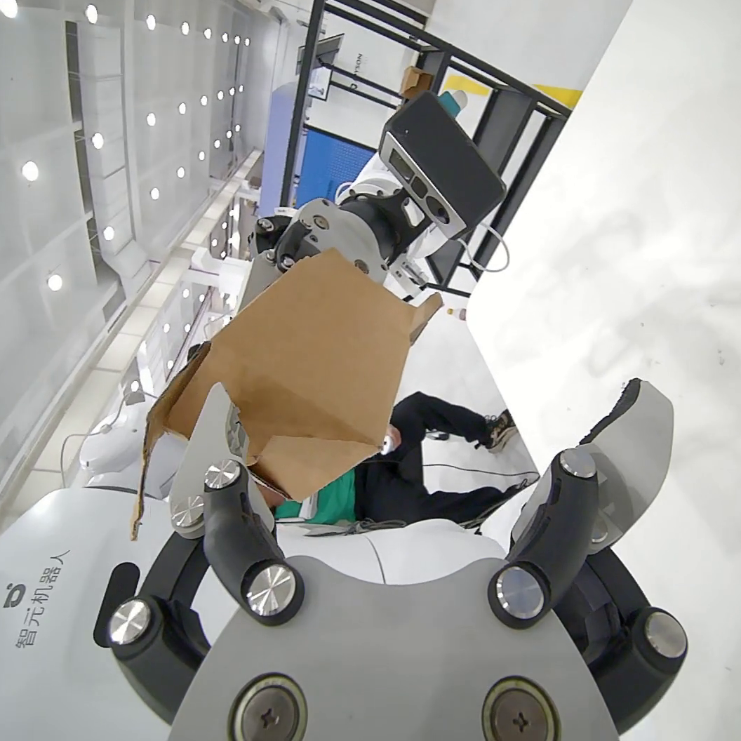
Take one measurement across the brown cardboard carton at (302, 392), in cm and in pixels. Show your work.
Physical size ≈ 8.6 cm
Edges: (200, 349), (386, 429)
Size in pixels = √((386 - 200)² + (429 - 349)²) = 202 px
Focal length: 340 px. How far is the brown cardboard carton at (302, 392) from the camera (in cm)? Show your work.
Distance = focal length · physical size / size in pixels = 340 · 8.6 / 202 = 14.5 cm
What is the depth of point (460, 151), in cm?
19.2
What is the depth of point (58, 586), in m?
0.262
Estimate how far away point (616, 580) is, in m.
0.074
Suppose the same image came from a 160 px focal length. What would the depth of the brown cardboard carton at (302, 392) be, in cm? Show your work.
Distance = focal length · physical size / size in pixels = 160 · 8.6 / 202 = 6.8 cm
